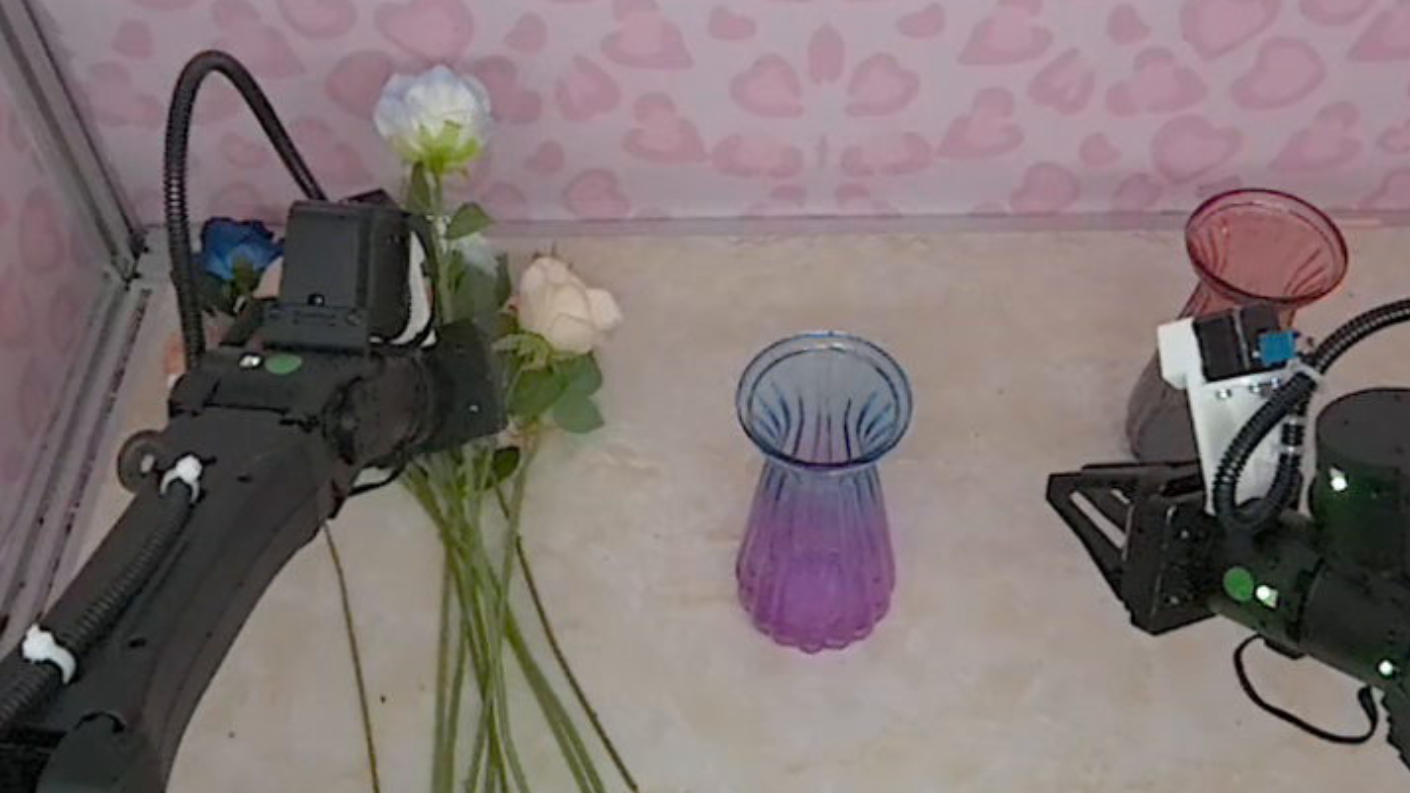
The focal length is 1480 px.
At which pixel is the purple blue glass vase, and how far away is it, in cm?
(823, 414), 89.5 cm
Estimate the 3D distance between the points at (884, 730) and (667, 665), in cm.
14.9
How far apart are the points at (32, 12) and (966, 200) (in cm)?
74.1
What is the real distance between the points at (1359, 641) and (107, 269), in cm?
105.5
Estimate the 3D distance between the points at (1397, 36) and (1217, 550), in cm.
64.1
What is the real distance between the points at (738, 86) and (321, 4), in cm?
32.0
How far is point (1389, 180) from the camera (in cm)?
124.2
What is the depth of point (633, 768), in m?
0.938
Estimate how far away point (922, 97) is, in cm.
117.1
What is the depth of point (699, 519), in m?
1.055
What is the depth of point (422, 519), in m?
1.050
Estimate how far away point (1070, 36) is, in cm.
112.7
